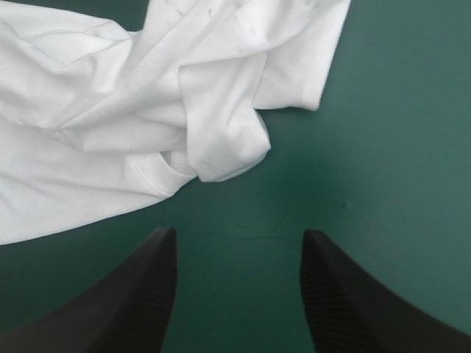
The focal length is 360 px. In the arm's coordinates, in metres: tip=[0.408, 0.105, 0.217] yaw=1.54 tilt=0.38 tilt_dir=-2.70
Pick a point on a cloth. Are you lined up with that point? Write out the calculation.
Cloth: pixel (116, 115)
Spot straight below the gripper: (269, 201)
Error right in the picture ≈ -0.096 m
Error up in the picture ≈ 0.055 m
Picture right, in the arm's axes = (cos(yaw), sin(yaw)) = (cos(1.54), sin(1.54)) = (0.031, 1.000)
Picture up, in the arm's axes = (-sin(yaw), cos(yaw)) = (-1.000, 0.031)
Move = error right × picture right + error up × picture up = -0.096 × (0.031, 1.000) + 0.055 × (-1.000, 0.031) = (-0.058, -0.094) m
New position = tip + move = (0.408, 0.105) + (-0.058, -0.094) = (0.350, 0.011) m
Distance to move = √((-0.058)² + (-0.094)²) = 0.110 m
Lined up (within 0.02 m)? 0.110 ≥ 0.02, so no
